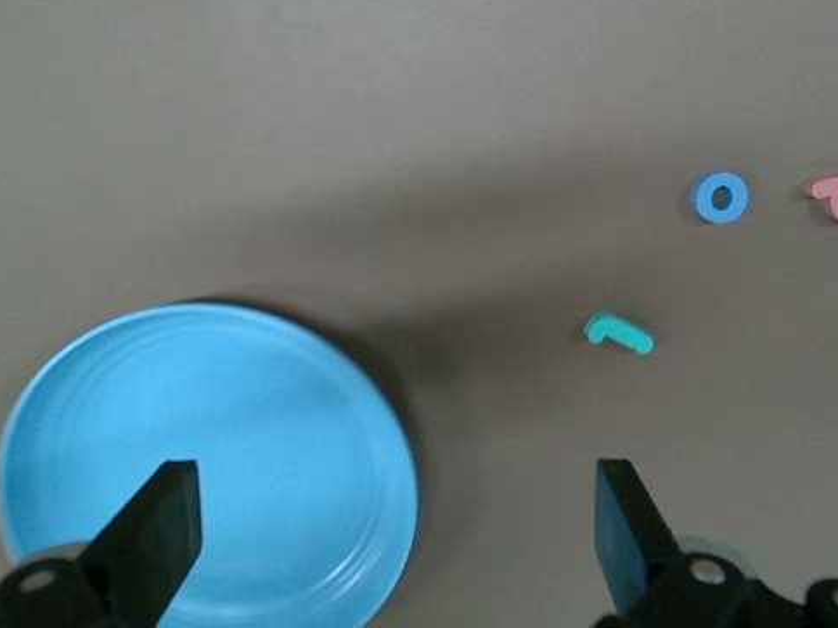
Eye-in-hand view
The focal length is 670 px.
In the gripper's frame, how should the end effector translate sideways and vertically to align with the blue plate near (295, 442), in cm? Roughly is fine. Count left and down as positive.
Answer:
6, 6
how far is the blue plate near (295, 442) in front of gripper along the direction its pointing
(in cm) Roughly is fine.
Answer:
16
